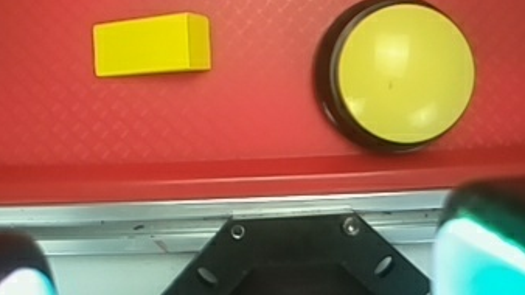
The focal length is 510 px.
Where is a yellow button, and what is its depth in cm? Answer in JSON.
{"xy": [404, 62], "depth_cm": 25.8}
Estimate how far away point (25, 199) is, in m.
0.278
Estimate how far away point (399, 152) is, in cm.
28.7
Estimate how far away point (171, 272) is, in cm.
28.4
